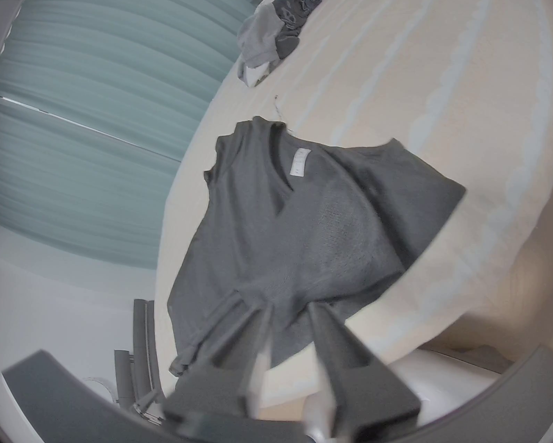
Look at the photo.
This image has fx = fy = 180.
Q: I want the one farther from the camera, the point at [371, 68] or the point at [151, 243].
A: The point at [151, 243]
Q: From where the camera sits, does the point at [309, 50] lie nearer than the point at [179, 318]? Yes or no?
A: Yes
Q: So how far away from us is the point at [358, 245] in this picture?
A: 10.3 cm
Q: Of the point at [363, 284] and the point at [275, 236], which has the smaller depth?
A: The point at [363, 284]
